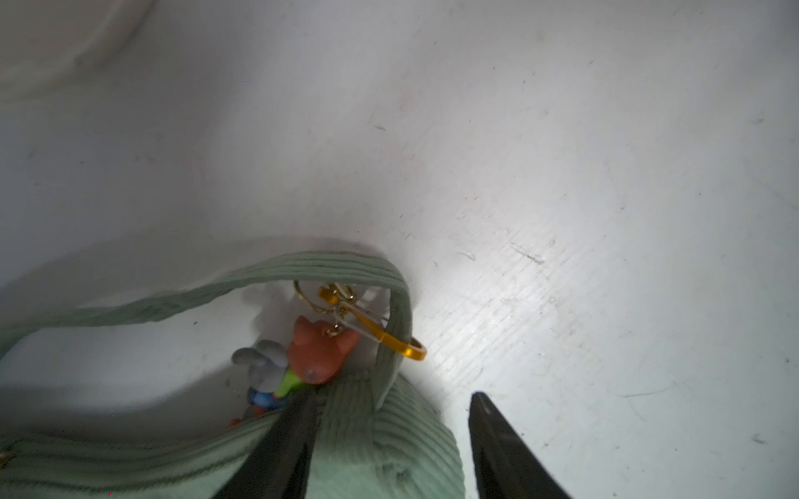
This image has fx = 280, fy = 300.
Vertical offset of the bag at (366,436) w.r.t. gripper axis, gripper frame. Round it. Use a full sentence.
Answer: The up/down move of the end effector in its own frame that lines it up with the bag at (366,436) is 0.02 m down.
The bag at (366,436), relative to the gripper: left side or right side? Use a full sentence.
Answer: To center on the bag at (366,436), the arm must translate left.
how far away is the bag at (366,436) from the camera in this shot
Round it. Use a full sentence.
Answer: The estimated depth of the bag at (366,436) from the camera is 0.10 m.
